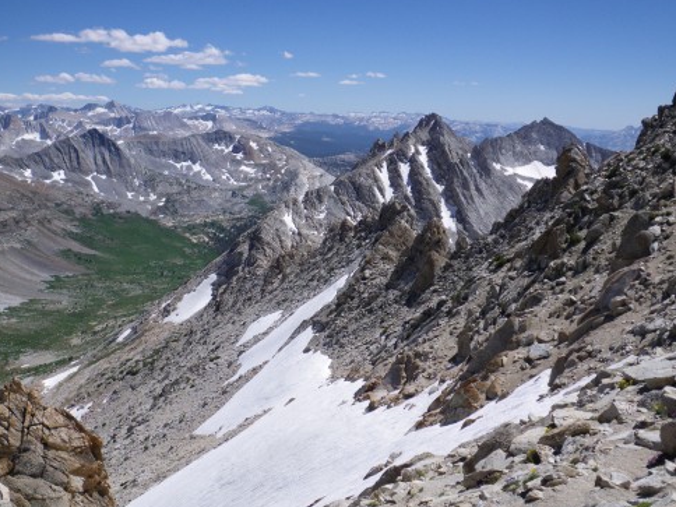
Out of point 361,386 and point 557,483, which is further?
point 361,386

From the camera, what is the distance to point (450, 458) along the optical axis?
21733 mm

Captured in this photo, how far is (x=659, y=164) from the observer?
36.8m

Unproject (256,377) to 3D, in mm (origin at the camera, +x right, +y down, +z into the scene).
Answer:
(-7550, 11469, 58362)

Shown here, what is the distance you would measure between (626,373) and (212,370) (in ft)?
184

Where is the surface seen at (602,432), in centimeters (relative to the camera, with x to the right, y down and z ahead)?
(682, 461, 1665)

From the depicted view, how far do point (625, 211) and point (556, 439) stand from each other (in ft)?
68.1

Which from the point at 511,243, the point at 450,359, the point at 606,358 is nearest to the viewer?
the point at 606,358

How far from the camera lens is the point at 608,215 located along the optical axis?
34.8 m

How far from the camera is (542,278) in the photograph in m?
34.6

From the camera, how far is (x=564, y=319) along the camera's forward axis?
2966 centimetres

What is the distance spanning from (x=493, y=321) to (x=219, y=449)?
21.3 meters

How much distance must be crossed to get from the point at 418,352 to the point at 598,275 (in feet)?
39.5

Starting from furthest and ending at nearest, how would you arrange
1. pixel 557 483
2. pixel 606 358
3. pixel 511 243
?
pixel 511 243
pixel 606 358
pixel 557 483

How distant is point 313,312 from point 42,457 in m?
47.7

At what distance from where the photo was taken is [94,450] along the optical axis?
28.2 metres

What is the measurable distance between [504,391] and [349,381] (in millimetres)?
19497

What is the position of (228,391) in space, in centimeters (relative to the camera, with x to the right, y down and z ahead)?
(-1038, 1308, 5977)

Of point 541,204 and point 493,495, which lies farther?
point 541,204

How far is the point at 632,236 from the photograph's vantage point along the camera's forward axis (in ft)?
96.7

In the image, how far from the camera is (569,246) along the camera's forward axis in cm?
3541

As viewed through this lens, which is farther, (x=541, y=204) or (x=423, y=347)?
(x=541, y=204)

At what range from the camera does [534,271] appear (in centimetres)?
3725
